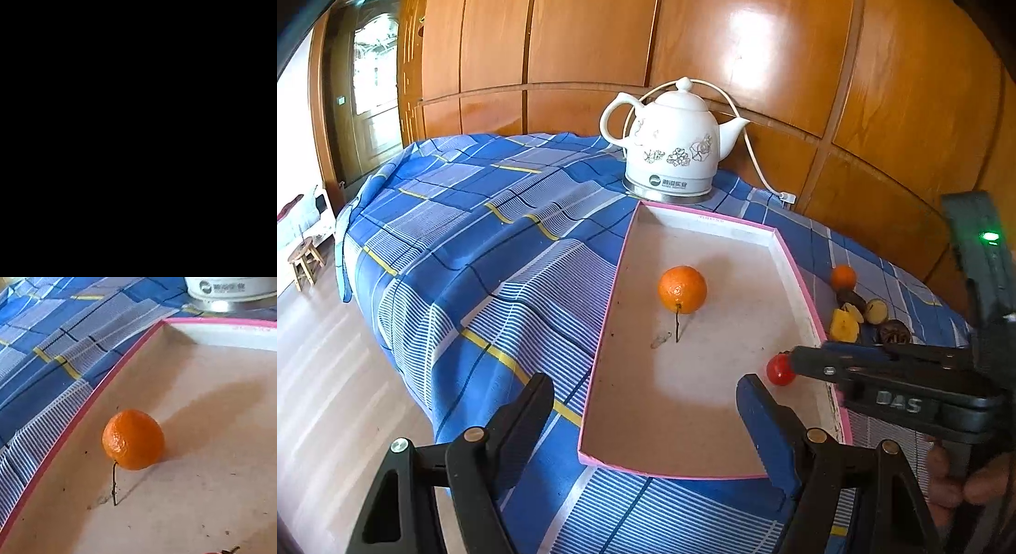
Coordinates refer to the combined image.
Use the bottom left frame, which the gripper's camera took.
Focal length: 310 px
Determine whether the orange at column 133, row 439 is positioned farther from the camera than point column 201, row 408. No
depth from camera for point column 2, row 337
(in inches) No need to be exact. 26
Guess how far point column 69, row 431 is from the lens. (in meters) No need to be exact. 0.24
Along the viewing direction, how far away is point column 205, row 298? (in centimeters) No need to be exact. 36
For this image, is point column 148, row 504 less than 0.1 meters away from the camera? No
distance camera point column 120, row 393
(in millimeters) 281
